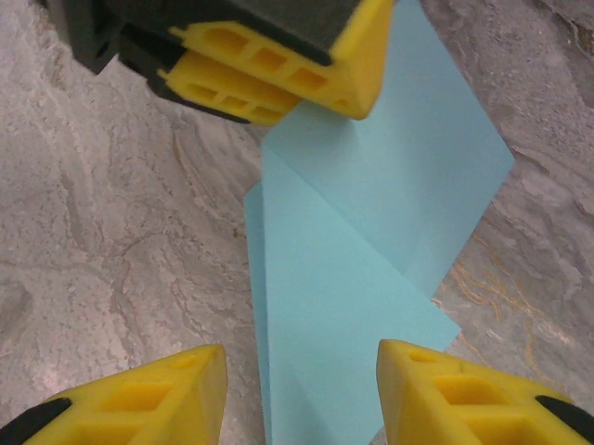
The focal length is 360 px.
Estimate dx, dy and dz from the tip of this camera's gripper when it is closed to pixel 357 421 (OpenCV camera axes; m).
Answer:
(0.021, 0.039, 0.042)

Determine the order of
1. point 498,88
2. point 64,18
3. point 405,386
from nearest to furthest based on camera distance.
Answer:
point 405,386, point 64,18, point 498,88

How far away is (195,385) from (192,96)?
91 millimetres

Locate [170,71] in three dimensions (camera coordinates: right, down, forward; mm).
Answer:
(-38, -45, 108)

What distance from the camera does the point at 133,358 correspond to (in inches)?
5.84

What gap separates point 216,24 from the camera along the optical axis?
0.080 m

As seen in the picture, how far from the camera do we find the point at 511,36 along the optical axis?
0.735 feet

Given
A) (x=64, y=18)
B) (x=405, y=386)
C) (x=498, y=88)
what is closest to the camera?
(x=405, y=386)

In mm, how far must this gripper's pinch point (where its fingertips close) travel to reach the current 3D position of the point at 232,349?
65

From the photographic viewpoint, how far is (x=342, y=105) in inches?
4.28

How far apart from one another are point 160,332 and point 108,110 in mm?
129

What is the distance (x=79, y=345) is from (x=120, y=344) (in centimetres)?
1.7

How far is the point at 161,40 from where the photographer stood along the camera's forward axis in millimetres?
106

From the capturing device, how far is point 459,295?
158 millimetres

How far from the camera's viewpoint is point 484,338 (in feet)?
0.495

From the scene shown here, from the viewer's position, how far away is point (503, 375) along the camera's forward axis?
7.1 centimetres

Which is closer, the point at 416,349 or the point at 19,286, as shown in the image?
the point at 416,349

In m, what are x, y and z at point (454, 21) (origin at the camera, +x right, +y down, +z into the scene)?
(0.100, -0.129, 0.230)

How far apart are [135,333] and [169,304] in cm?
1.8

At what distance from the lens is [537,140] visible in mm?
192

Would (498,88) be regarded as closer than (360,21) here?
No

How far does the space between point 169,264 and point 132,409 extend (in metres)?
0.098

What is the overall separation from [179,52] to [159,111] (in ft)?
0.337

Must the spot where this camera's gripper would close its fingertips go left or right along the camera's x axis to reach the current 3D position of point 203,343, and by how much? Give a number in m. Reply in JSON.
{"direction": "left", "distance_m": 0.040}

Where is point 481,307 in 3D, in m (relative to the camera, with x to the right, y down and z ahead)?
(0.079, 0.037, 0.156)

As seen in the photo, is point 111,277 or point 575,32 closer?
point 111,277

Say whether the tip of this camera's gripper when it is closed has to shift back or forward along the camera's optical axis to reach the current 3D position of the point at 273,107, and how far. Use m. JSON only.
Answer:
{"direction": "forward", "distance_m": 0.027}
